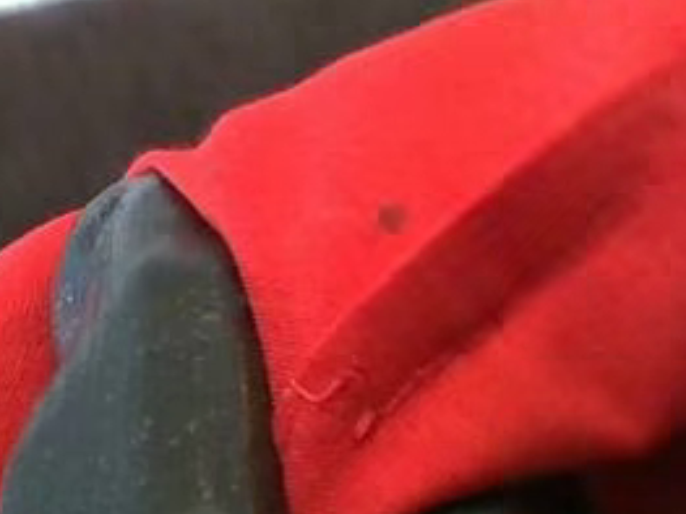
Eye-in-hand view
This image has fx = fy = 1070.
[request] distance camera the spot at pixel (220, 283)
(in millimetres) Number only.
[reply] 67
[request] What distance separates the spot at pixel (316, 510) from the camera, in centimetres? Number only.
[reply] 5.8
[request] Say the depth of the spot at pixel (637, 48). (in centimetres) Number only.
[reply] 6.7
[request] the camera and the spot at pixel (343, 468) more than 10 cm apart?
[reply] Nope.
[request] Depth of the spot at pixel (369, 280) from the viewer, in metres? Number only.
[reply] 0.062
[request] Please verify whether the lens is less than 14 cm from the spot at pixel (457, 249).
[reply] Yep.
